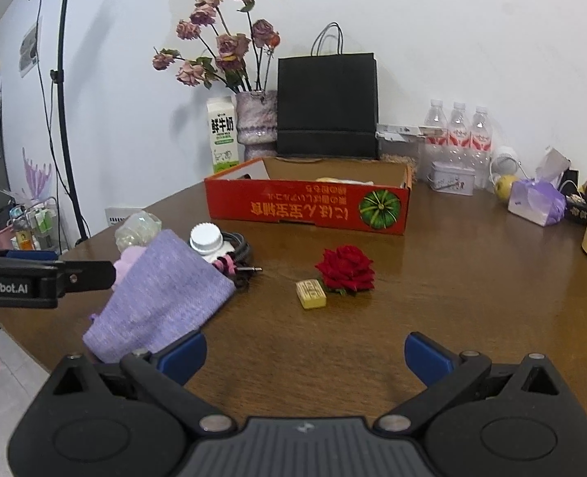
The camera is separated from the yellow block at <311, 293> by 0.278 m.
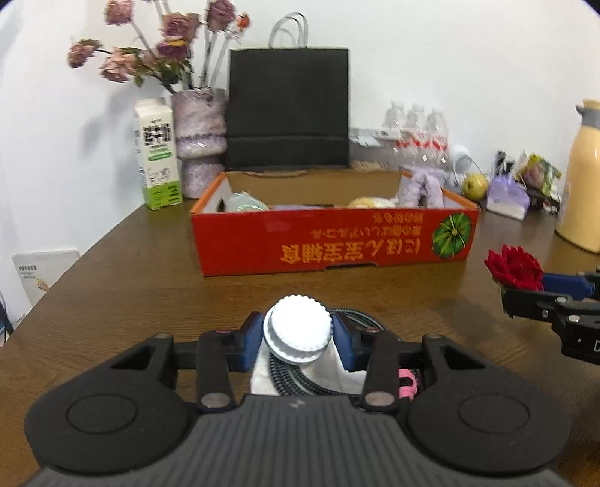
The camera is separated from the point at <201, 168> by 0.558 m.
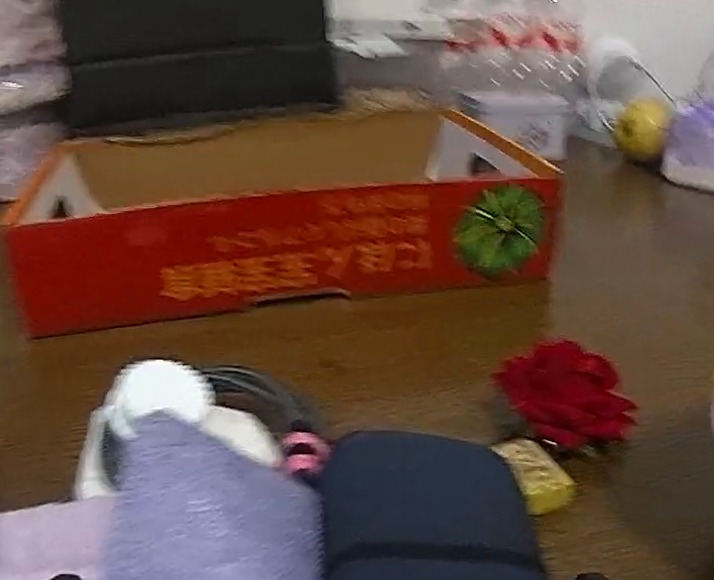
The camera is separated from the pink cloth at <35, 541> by 0.200 m.
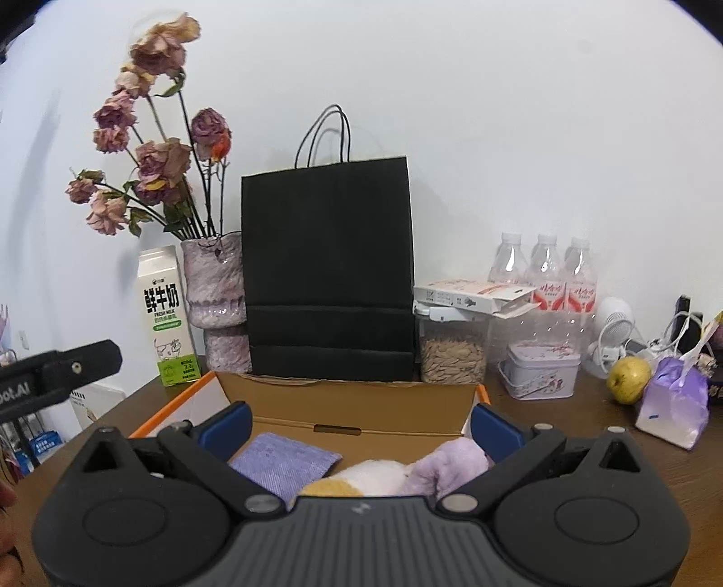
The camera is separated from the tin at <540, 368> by 0.417 m.
